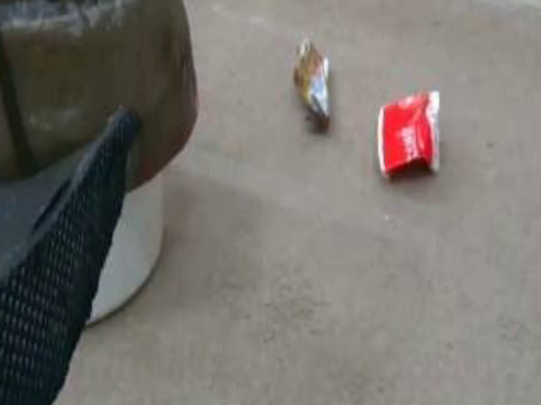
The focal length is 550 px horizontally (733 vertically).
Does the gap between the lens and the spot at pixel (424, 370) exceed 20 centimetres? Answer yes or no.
Yes
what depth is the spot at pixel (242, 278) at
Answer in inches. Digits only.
25.4
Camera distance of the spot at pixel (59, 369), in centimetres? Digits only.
9.9
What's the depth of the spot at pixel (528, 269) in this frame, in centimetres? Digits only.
65.0
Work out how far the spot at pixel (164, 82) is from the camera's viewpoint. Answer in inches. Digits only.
20.8
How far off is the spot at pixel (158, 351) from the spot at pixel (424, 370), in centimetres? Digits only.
26.6
